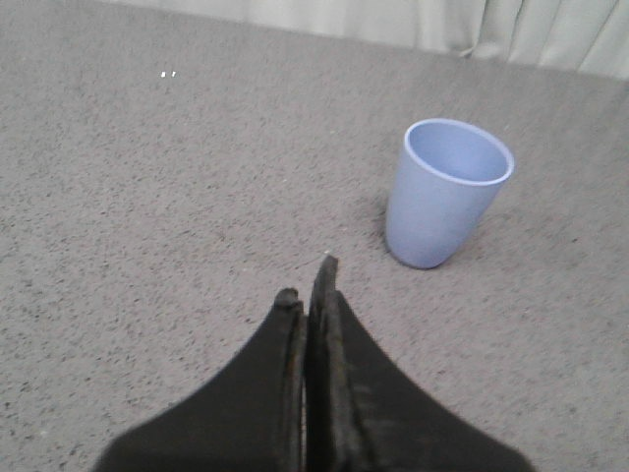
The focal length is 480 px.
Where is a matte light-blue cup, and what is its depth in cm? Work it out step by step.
Pixel: (455, 166)
Opposite edges: (391, 251), (476, 127)
Size in the image = √((476 − 391)² + (251 − 127)²) = 150 px
Actual size ≈ 11.8 cm
Distance = focal length × actual size / size in the image = 480 × 11.8 / 150 = 37.8 cm
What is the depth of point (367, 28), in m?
0.71
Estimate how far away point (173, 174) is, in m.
0.44
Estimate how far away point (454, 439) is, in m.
0.06
